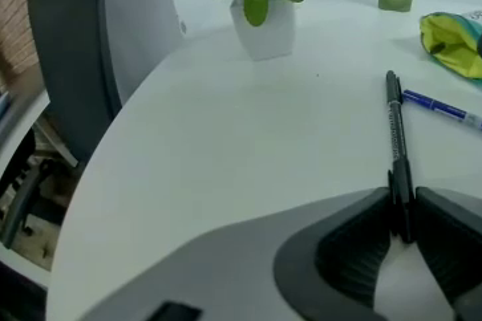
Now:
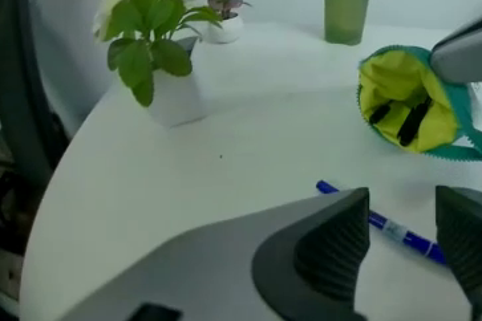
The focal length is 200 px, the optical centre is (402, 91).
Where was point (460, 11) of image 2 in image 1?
out of view
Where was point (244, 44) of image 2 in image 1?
[309, 9]
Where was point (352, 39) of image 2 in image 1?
[403, 6]
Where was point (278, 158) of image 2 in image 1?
[367, 76]
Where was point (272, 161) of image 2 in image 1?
[363, 77]
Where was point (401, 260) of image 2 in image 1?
[480, 141]
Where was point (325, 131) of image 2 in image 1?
[401, 62]
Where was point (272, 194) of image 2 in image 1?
[368, 97]
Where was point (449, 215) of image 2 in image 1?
on the gripper
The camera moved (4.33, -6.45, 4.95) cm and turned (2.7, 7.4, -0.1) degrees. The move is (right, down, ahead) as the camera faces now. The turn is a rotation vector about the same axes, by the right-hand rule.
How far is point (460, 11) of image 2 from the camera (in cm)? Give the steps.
Match in image 1: out of view, so can't triangulate
Depth ≈ 67.2 cm
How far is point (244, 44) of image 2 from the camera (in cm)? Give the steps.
Match in image 1: (309, 9)
Lens distortion: too large to triangulate
Depth ≈ 29.3 cm
